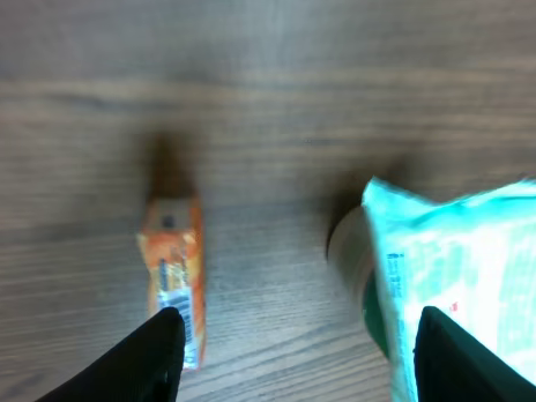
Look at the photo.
[INFO] the pale green crinkled plastic packet at (482, 255) along-axis offset from the jaw tips: 32 mm
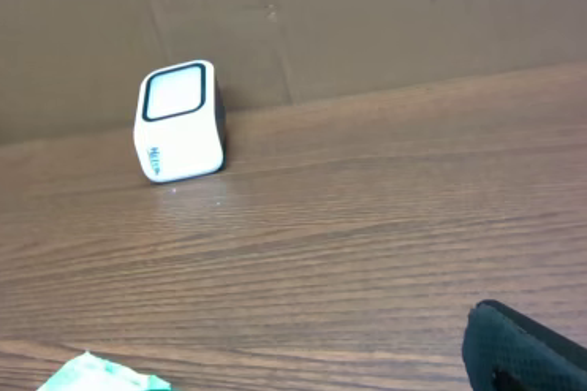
[INFO] the pale green crinkled plastic packet at (90, 383) along-axis offset from the jaw tips: 132 mm
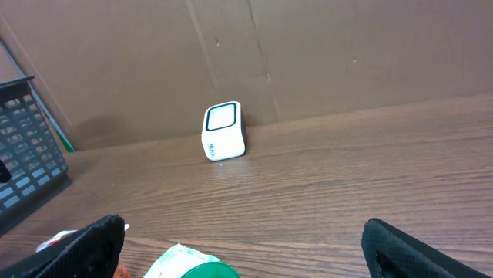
[INFO] the pale green crinkled plastic packet at (180, 259) along-axis offset from the jaw tips: 135 mm
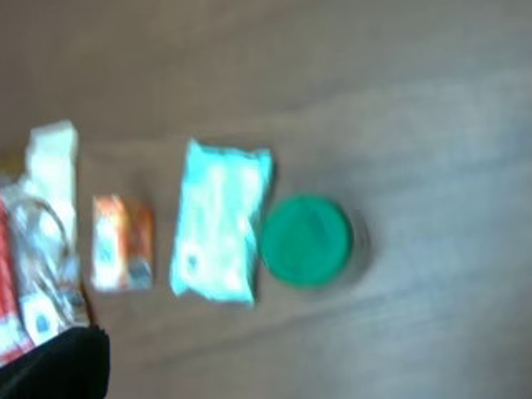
[INFO] the pale green crinkled plastic packet at (226, 172) along-axis offset from the jaw tips: 341 mm
